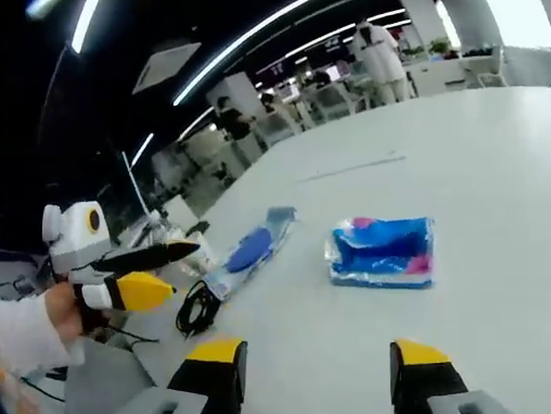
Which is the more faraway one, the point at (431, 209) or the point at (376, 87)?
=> The point at (376, 87).
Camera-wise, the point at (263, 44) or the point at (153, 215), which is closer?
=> The point at (153, 215).
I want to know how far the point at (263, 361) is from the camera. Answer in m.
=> 0.228 meters.
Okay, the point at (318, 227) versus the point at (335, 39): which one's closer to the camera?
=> The point at (318, 227).
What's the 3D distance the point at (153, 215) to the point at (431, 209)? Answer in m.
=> 0.527 meters.
